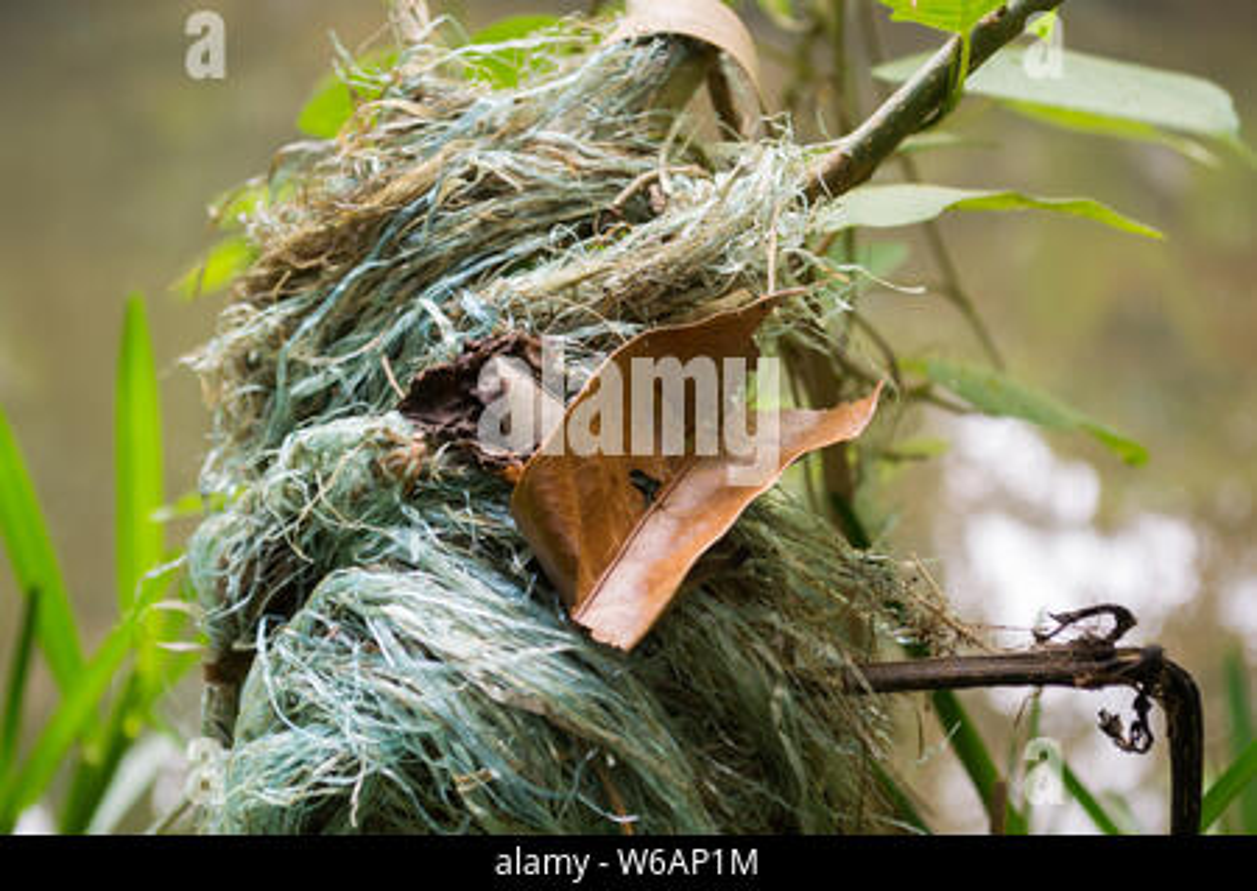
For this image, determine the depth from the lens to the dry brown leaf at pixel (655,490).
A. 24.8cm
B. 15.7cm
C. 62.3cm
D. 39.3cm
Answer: C
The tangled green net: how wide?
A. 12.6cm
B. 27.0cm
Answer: B
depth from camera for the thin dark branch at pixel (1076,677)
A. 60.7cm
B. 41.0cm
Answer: A
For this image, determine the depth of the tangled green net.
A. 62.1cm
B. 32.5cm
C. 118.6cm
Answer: A
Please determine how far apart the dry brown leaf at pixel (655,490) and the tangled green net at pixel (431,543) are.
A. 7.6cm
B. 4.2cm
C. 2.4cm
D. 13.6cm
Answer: A
